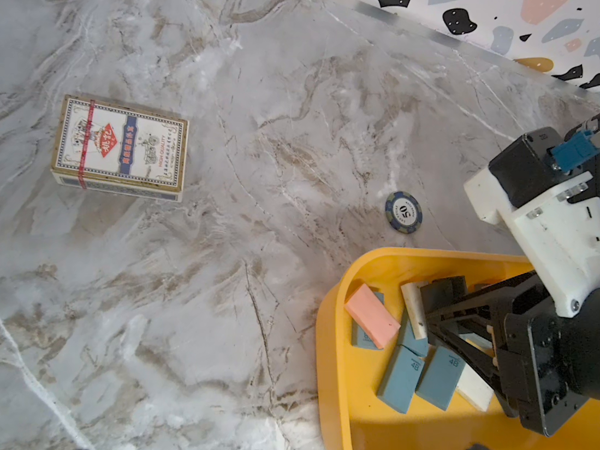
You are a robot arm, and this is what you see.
Suppose the poker chip at pixel (402, 207) and a cup placed at the exact middle of the image trade positions. Which way does the poker chip at pixel (402, 207) travel, right or left?
1) left
2) right
-> 1
If the poker chip at pixel (402, 207) had to be moved to sit on the centre marker, should it go right or left?
1) right
2) left
-> 2
